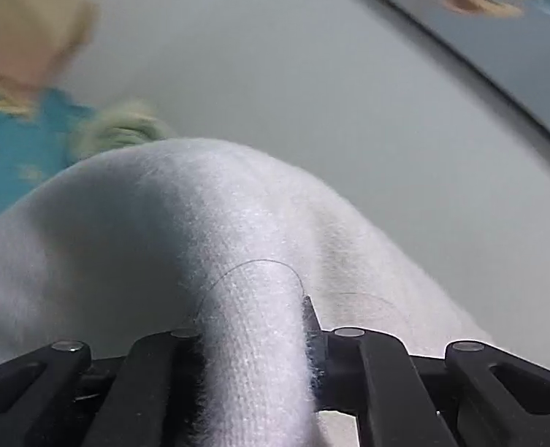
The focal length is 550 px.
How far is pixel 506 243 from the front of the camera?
965 millimetres

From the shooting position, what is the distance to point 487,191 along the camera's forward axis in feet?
3.304

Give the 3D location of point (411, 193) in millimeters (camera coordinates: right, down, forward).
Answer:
(275, -57, 1077)

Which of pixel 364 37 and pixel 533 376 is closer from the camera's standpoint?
pixel 533 376

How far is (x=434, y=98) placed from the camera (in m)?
1.110

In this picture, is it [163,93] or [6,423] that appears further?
[163,93]

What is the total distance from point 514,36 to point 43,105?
1.082 meters

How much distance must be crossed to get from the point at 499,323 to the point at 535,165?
311mm

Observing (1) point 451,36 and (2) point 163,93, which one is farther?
(2) point 163,93

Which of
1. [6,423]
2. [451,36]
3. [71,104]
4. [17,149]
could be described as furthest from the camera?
[71,104]

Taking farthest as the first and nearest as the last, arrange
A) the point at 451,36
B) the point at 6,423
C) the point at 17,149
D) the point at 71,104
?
the point at 71,104, the point at 451,36, the point at 17,149, the point at 6,423

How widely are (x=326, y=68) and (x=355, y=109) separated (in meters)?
0.142

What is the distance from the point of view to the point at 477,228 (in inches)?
39.33

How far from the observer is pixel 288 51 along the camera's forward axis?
131.0 centimetres

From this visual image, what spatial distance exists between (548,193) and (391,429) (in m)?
1.012

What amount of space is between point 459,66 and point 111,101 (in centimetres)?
98.4

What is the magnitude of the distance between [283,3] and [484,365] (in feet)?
4.633

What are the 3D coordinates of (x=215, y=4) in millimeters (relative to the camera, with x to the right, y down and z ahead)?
(-172, -628, 1474)

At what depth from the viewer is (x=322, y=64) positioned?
1.261 m

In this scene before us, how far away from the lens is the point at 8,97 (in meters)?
1.046

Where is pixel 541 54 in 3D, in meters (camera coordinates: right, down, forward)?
(0.566, -0.347, 1.016)

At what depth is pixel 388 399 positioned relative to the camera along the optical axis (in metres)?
0.081

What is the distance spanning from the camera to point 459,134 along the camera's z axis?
1064mm
